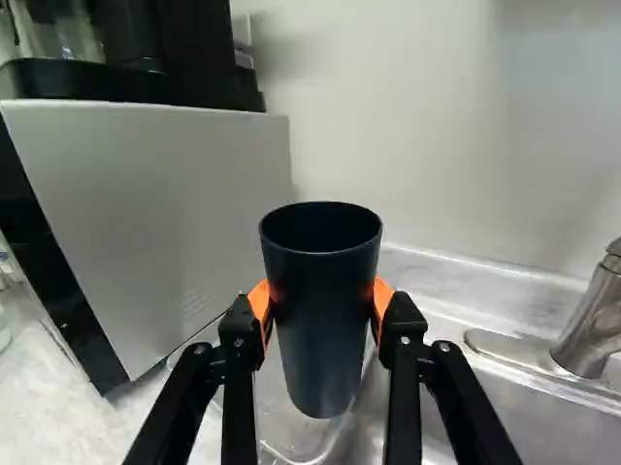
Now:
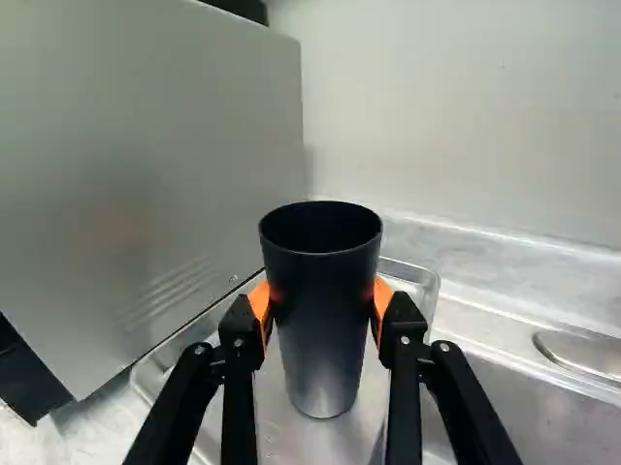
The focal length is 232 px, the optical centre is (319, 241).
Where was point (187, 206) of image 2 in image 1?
[207, 243]
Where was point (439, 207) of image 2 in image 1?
[397, 234]
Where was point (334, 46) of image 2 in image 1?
[314, 113]
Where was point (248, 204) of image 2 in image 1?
[249, 237]
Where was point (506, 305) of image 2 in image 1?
[449, 311]
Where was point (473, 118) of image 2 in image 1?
[415, 171]
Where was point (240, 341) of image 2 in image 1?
on the gripper
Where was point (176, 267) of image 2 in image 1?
[198, 286]
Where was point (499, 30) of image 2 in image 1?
[428, 111]
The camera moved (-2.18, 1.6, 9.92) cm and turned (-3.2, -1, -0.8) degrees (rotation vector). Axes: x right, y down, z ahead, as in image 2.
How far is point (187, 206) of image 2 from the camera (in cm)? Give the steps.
In image 1: (207, 243)
Lens distortion: small
Corrected for the turn = (207, 243) rotated by (3.2, 1, 0.8) degrees = (212, 229)
Shift in x = 212 - 187 = 25 px
Pixels from centre = 212 - 319 = -107 px
Depth = (focal length * move right - pixels from centre * move ahead) / shift = (232 * (-2.18) - (-107) * 9.92) / 25 = (-505.76 - (-1061.44)) / 25 = 555.68 / 25 = 22.2 cm
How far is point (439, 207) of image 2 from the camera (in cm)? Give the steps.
In image 1: (397, 234)
Lens distortion: small
Corrected for the turn = (397, 234) rotated by (3.2, 1, 0.8) degrees = (402, 222)
Shift in x = 402 - 439 = -37 px
Pixels from centre = 402 - 319 = 83 px
Depth = (focal length * move right - pixels from centre * move ahead) / shift = (232 * (-2.18) - 83 * 9.92) / (-37) = (-505.76 - 823.36) / (-37) = -1329.12 / (-37) = 35.9 cm
